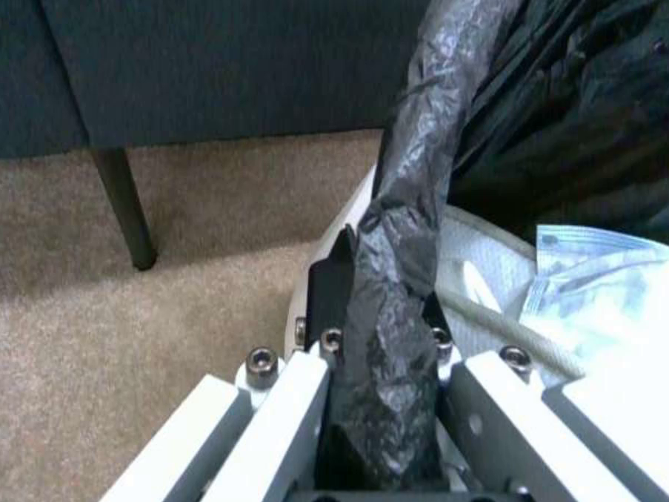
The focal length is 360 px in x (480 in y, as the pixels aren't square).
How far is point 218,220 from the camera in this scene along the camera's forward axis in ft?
1.501

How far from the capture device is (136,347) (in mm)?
382

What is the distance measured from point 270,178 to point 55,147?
28.2 cm

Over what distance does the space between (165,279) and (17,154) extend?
0.199m

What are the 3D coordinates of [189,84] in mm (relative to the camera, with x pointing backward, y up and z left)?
(-232, 81, 94)

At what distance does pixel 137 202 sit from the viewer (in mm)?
345

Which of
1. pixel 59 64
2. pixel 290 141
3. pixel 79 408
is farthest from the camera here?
pixel 290 141

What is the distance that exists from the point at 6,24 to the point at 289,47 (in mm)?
149

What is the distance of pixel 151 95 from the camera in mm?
229

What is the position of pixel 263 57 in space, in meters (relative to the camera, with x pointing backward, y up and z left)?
(-0.235, 0.095, 0.047)

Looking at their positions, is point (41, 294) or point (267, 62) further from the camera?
point (41, 294)

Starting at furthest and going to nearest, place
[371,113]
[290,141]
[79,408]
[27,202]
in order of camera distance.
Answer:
[290,141] > [27,202] > [79,408] > [371,113]

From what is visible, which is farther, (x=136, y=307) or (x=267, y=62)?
(x=136, y=307)

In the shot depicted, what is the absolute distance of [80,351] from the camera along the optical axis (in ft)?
1.202

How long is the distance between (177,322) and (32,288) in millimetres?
148

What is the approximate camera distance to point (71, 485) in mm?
327

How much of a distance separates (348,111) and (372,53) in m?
0.043

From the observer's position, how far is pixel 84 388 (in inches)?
14.03

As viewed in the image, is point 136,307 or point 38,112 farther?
point 136,307

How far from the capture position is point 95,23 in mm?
190

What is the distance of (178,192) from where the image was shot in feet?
1.497

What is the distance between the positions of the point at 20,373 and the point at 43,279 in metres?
0.076

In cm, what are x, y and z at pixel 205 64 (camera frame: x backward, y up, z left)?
(-22.6, 8.8, 8.1)
